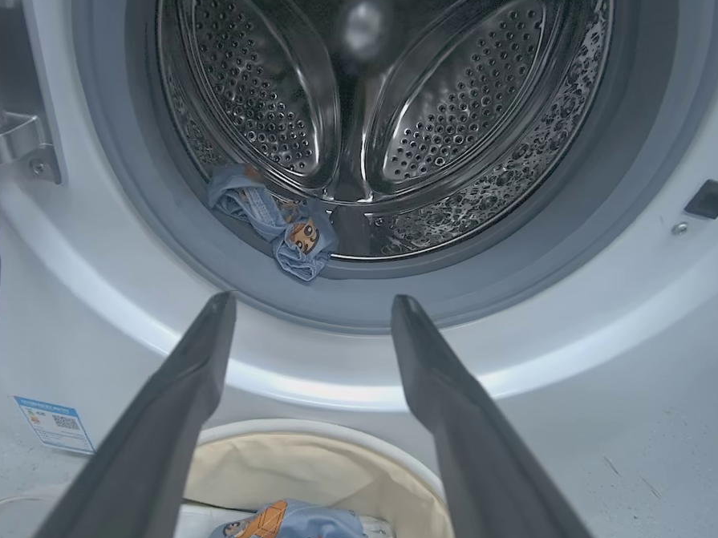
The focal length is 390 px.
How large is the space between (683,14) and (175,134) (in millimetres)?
300

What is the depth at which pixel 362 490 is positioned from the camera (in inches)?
16.28

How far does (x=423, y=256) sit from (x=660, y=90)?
0.666 feet

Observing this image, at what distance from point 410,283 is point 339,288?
61 mm

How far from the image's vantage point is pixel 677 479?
682 millimetres

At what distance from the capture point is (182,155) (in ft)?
0.950

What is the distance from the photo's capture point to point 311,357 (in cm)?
35.7

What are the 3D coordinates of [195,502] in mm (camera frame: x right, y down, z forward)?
(-164, 234, 382)

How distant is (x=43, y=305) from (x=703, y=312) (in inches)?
19.16

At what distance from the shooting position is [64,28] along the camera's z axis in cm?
18.2

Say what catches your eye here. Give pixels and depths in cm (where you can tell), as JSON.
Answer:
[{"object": "drum", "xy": [457, 103]}, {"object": "grey gasket", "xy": [184, 220], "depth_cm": 26.8}]

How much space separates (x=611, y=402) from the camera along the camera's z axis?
0.356 meters

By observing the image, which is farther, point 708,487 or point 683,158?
point 708,487

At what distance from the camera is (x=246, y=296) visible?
30.7 centimetres

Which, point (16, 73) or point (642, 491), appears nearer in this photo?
point (16, 73)

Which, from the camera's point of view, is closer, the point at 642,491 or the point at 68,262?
the point at 68,262

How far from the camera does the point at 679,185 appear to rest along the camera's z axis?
0.243 meters

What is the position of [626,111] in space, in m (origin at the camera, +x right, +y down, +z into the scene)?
(0.153, -0.091, 0.233)
